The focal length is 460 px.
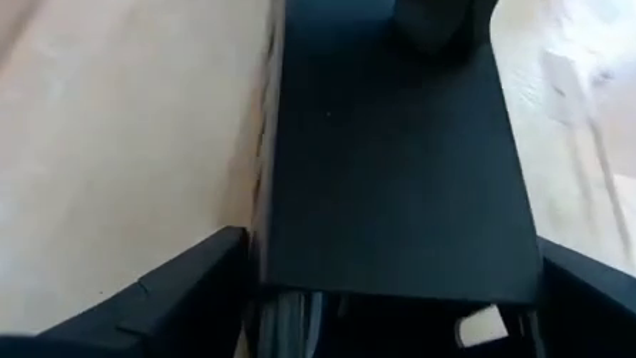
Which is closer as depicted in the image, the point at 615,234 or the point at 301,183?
the point at 301,183

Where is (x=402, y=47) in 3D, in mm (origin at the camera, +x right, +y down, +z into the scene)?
(18, -29, 99)

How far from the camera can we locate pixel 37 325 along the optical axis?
105mm

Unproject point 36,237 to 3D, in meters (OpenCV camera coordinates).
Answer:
(-0.068, 0.014, 0.113)

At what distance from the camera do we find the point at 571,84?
18.6 centimetres

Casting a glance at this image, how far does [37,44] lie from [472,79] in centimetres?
12.5

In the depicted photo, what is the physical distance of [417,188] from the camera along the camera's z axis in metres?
0.080

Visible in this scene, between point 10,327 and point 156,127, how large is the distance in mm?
60

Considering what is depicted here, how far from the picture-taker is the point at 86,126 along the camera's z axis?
5.11 inches

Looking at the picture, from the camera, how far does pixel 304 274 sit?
71 millimetres

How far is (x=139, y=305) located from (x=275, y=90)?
1.81 inches

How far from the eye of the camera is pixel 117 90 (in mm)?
137

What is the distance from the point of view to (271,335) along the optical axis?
71 millimetres

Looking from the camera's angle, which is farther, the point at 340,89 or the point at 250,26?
the point at 250,26

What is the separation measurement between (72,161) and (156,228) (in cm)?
2.9

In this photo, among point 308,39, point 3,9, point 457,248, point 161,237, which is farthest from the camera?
point 3,9

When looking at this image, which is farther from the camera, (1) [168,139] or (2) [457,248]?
(1) [168,139]

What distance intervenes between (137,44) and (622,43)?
211 millimetres

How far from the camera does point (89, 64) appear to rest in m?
0.139

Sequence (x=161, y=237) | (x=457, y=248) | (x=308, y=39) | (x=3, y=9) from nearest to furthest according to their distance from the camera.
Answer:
(x=457, y=248) → (x=308, y=39) → (x=161, y=237) → (x=3, y=9)

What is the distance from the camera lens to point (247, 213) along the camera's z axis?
0.128m

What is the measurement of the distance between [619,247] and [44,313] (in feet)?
0.555

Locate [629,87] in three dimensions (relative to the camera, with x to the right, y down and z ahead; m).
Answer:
(0.136, -0.040, 0.195)
